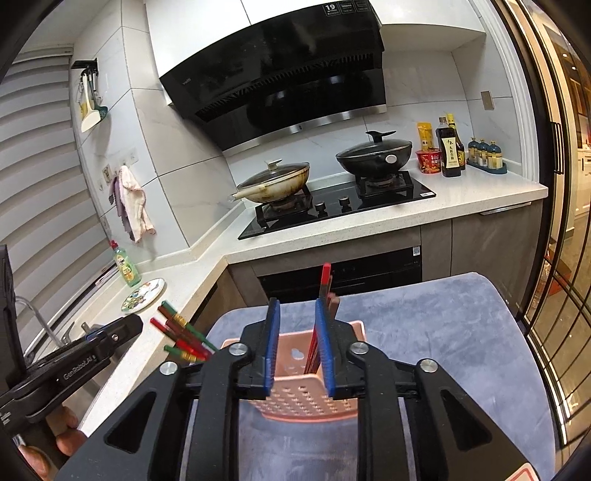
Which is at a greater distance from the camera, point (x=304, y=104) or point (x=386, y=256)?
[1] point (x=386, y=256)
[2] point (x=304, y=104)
[2]

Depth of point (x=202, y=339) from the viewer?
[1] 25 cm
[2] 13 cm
[1]

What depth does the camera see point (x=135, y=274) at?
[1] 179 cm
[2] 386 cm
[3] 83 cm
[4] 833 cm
[3]

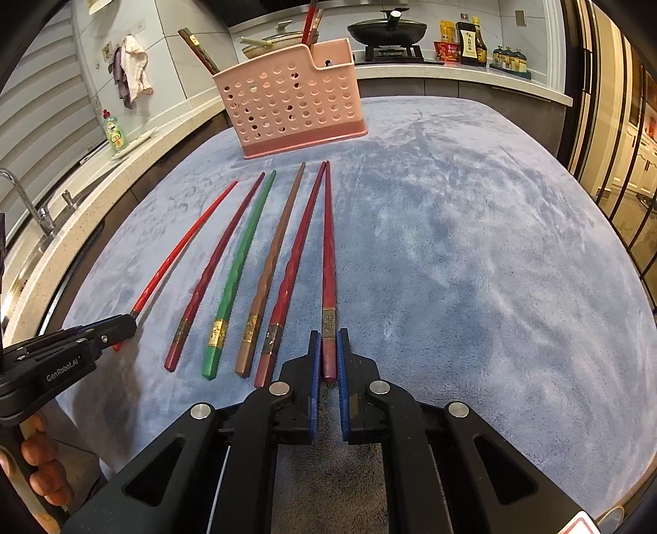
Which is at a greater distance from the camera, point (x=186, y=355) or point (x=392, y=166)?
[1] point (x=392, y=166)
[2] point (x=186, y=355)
[1]

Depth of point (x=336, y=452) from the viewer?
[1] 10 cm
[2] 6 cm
[1]

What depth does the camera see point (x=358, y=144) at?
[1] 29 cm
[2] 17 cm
[1]

